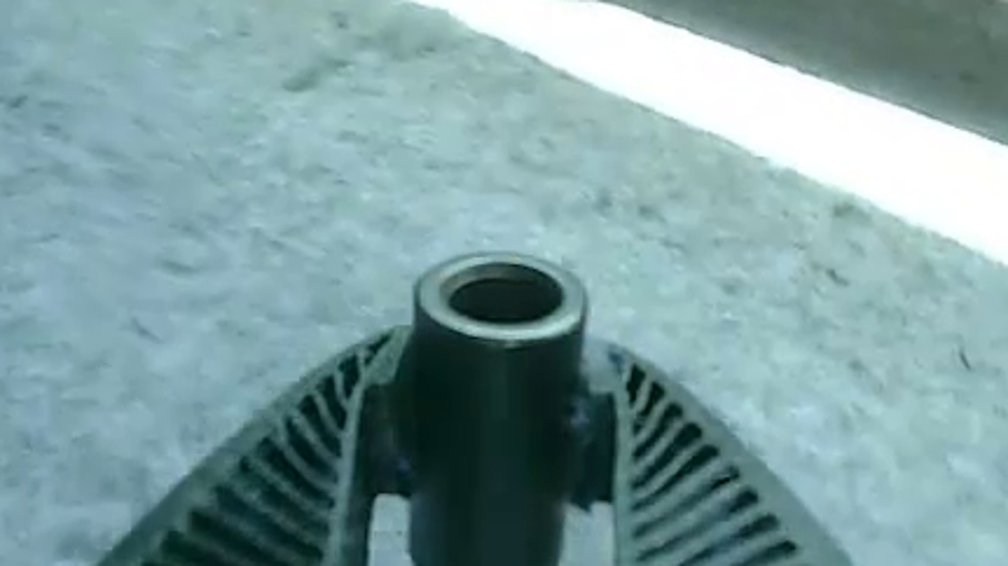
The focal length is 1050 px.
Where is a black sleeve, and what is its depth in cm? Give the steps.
Location: (494, 391)
Edge pixels: (394, 426), (588, 426)
Apparent size = 588 - 394 = 194 px
Real size ≈ 2.1 cm
Depth = focal length × real size / apparent size = 1050 × 2.1 / 194 = 11.4 cm
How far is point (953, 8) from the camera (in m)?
0.449
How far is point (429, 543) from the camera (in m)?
0.117
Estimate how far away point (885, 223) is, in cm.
33.3
